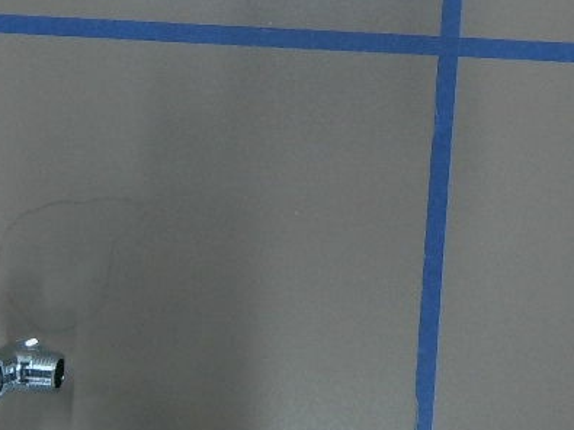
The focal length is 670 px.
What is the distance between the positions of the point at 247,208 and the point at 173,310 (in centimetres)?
6.7

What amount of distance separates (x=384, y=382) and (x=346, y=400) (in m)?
0.022

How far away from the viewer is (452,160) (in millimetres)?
356

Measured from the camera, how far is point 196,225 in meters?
0.355

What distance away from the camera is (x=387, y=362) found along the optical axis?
35.3cm

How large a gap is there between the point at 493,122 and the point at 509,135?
11mm

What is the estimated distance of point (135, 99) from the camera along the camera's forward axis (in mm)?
356

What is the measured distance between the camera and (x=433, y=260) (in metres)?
0.354

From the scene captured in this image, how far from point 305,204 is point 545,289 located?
0.435 feet

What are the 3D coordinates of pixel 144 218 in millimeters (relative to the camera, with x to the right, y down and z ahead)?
(-76, 2, 355)

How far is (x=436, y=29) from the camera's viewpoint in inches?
14.05

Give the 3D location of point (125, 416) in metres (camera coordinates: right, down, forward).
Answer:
(-0.086, 0.108, 0.353)

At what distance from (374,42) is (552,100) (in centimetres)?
9.8

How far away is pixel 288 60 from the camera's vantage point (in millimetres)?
357

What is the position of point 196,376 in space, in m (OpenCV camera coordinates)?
(-0.048, 0.086, 0.353)

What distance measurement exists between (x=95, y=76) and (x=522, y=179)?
0.232 metres

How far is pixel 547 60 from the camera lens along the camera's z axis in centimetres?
35.6

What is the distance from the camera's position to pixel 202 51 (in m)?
0.357
